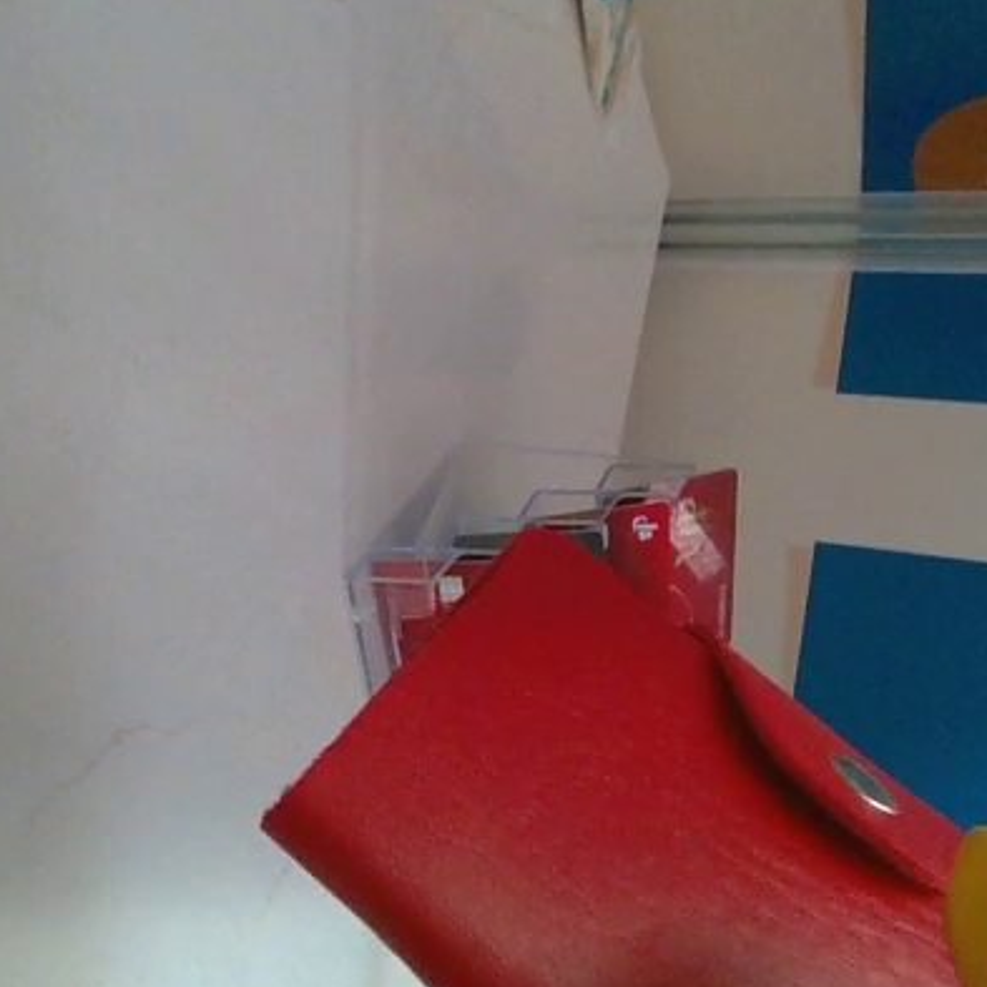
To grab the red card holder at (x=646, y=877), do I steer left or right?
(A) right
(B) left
A
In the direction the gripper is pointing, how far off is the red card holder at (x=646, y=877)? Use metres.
0.009 metres
